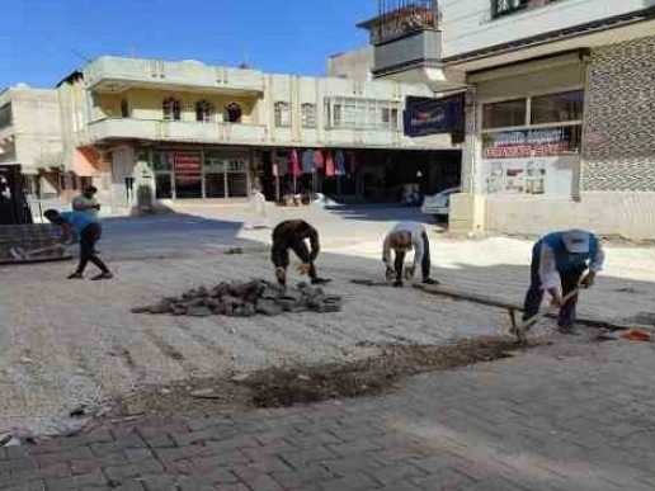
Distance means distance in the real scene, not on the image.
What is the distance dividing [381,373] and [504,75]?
1236 centimetres

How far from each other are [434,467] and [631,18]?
1115 centimetres

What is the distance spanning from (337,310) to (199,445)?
13.0 feet

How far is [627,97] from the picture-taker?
12.7 m

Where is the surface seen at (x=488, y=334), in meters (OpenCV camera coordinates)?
(1.63, 0.90, 6.23)

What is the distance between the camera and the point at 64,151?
39761 mm

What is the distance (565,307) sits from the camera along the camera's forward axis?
6.15 meters

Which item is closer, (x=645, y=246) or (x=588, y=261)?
(x=588, y=261)

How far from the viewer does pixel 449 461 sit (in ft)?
10.6

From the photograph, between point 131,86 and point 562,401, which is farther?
point 131,86

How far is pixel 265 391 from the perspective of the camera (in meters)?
4.43

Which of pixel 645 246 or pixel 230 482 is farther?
pixel 645 246

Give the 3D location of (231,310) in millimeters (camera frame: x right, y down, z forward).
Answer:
(-1086, 735, 7018)

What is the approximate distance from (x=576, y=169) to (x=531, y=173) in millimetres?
1347

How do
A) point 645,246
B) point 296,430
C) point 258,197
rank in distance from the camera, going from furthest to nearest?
point 258,197, point 645,246, point 296,430

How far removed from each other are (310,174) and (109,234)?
1927 cm

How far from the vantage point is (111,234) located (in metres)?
19.9

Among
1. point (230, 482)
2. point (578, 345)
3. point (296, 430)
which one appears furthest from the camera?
point (578, 345)

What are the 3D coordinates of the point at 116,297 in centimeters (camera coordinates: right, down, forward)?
(-286, 71, 841)

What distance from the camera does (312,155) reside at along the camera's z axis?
116 ft

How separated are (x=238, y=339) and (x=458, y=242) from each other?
10.2 meters

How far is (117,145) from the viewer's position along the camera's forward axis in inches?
1262

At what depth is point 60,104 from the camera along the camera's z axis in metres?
39.8
